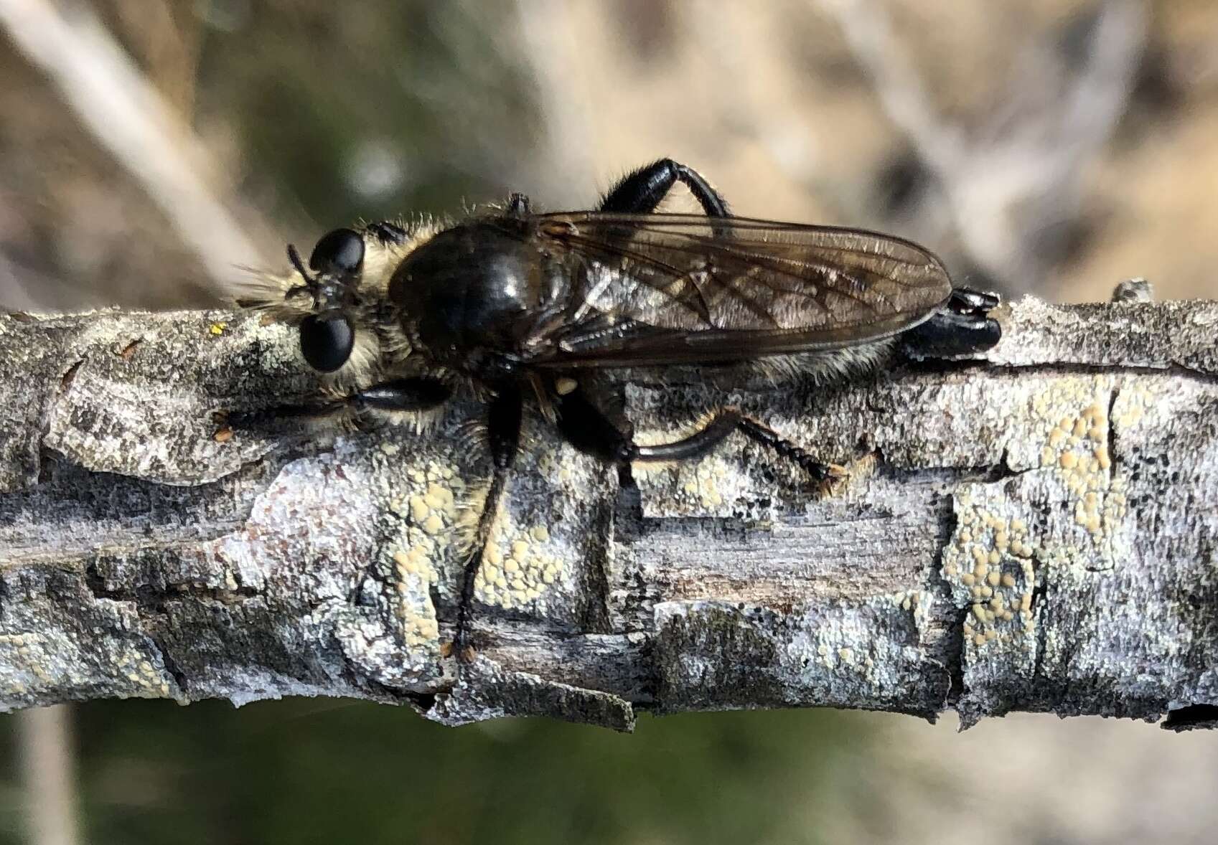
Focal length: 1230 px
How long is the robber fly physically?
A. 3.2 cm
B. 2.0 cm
B.
